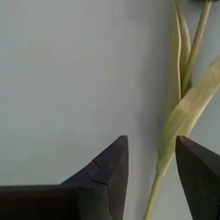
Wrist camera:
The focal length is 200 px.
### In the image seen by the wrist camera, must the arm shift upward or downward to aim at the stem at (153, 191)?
down

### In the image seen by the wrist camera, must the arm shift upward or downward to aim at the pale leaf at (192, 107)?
up

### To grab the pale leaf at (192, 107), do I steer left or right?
right

